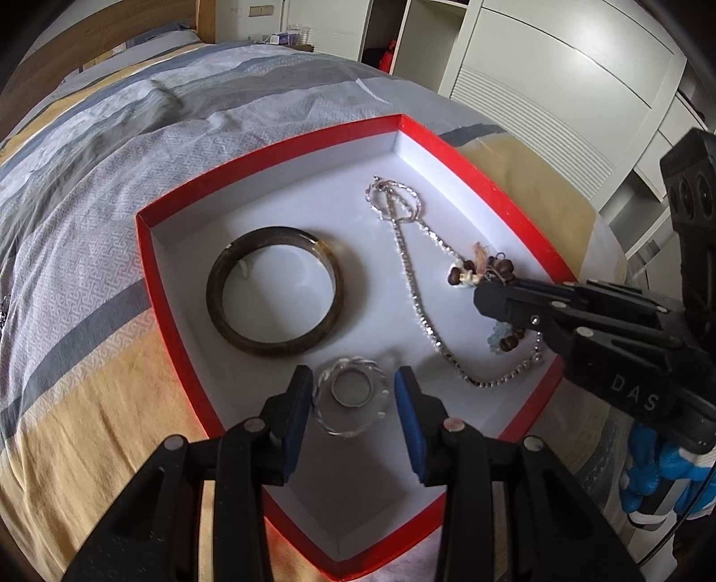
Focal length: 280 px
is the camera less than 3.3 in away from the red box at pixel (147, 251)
No

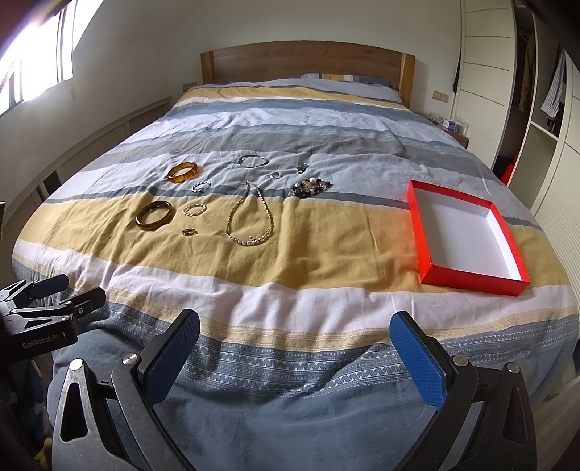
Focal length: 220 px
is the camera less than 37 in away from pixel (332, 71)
No

